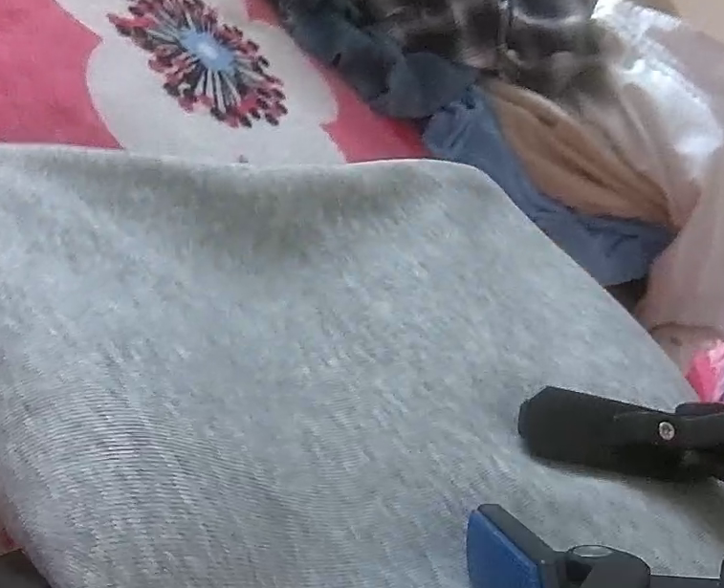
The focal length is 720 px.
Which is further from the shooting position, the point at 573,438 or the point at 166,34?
the point at 166,34

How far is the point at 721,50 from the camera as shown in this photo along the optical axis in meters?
0.634

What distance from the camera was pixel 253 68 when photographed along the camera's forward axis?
1.531 feet

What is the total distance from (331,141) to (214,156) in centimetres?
13.1

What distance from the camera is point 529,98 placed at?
62.8cm

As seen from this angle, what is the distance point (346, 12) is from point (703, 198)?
357mm

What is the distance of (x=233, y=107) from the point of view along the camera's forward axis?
0.417m

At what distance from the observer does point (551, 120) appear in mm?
622

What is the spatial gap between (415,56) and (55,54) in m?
0.359

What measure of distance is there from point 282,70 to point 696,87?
410 millimetres

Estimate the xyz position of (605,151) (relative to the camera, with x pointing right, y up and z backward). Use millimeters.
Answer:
(223, 132, -618)

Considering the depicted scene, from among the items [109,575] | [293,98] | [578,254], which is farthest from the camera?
[578,254]

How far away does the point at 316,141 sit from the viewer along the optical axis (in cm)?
47.0

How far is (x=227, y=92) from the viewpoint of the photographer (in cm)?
42.0

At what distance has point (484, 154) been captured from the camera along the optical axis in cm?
63.4

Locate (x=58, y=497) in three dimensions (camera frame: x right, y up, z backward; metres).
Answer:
(-0.048, -0.032, -0.101)

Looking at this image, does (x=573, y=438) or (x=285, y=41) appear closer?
(x=573, y=438)

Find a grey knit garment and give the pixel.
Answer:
[239,367]
